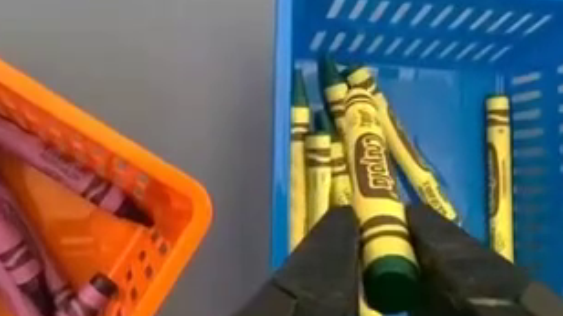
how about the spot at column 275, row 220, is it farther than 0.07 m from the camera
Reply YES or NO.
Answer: YES
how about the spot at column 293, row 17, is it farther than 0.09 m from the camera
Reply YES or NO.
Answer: YES
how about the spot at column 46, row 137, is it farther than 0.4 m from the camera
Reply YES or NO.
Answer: NO
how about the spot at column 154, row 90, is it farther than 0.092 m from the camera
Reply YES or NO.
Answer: YES
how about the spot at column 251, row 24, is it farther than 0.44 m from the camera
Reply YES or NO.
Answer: NO
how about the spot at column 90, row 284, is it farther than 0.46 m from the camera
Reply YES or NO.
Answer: NO
